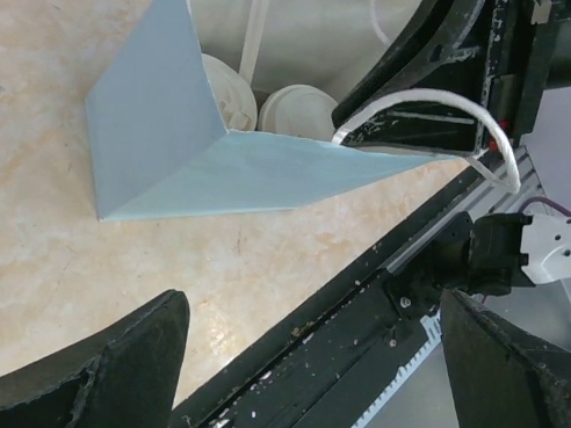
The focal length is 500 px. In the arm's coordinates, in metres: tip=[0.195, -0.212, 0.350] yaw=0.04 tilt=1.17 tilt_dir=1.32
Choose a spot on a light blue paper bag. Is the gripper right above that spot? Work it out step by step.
Light blue paper bag: at (179, 167)
Spot straight below the gripper: (85, 325)
Offset right in the picture ≈ 0.002 m
Offset up in the picture ≈ 0.081 m
Picture right, in the arm's axes = (cos(yaw), sin(yaw)) = (cos(0.04), sin(0.04)) = (0.999, 0.040)
Picture up, in the arm's axes = (-sin(yaw), cos(yaw)) = (-0.040, 0.999)
Move = offset right × picture right + offset up × picture up = 0.002 × (0.999, 0.040) + 0.081 × (-0.040, 0.999) = (-0.001, 0.081) m
New position = tip + move = (0.195, -0.212) + (-0.001, 0.081) = (0.194, -0.131) m
Distance to move = √((-0.001)² + 0.081²) = 0.081 m
Lined up (within 0.02 m)? 0.081 ≥ 0.02, so no
